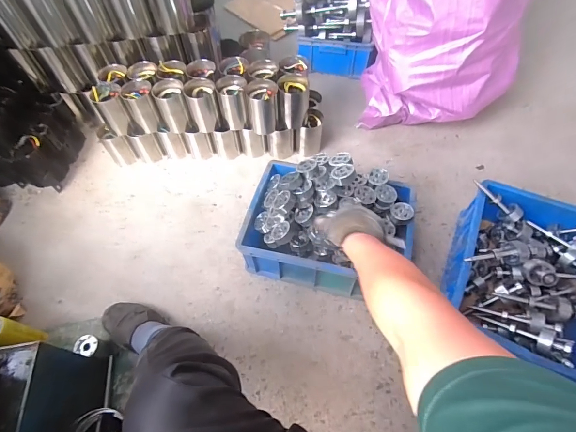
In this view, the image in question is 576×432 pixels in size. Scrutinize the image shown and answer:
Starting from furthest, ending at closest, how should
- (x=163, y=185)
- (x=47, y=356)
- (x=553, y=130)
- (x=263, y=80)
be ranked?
(x=553, y=130) > (x=163, y=185) > (x=263, y=80) > (x=47, y=356)

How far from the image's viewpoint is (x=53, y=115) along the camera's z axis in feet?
3.411

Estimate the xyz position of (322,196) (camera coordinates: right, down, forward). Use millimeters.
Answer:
(77, -45, 761)

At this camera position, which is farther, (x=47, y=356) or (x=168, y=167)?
(x=168, y=167)

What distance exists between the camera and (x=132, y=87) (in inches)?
37.39

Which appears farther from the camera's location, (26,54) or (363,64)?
(363,64)

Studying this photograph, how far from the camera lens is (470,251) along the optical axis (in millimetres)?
782

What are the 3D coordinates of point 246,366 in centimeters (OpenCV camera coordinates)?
(-9.8, 35.0, 76.2)

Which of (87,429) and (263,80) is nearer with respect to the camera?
(87,429)

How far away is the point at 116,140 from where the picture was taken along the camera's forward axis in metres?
1.027

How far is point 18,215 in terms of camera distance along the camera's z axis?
3.258ft

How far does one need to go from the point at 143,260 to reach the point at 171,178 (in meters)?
0.296

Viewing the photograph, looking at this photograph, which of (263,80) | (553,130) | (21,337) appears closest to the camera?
(21,337)

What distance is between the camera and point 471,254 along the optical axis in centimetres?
77.2

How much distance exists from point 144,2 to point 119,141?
16.11 inches

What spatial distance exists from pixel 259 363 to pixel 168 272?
352mm

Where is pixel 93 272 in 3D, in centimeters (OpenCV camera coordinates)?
(-54.3, 15.7, 88.7)

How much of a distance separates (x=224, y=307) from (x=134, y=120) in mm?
635

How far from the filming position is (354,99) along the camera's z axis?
1.292 m

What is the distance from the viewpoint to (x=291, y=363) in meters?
0.794

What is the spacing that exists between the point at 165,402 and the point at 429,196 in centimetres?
94.9

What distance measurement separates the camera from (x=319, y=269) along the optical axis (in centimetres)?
76.4

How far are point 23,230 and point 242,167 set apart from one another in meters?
0.708
